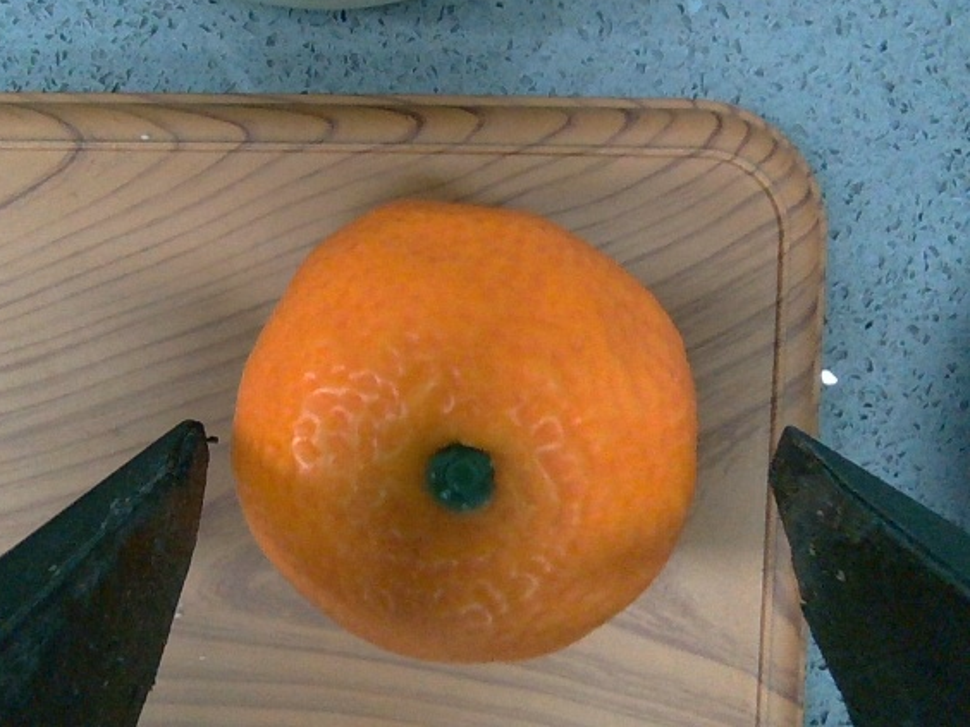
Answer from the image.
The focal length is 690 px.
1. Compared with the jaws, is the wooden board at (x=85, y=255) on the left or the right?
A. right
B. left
B
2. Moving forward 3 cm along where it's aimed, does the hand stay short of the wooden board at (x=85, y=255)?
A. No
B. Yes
B
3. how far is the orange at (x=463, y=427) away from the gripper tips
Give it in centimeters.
2.0 cm
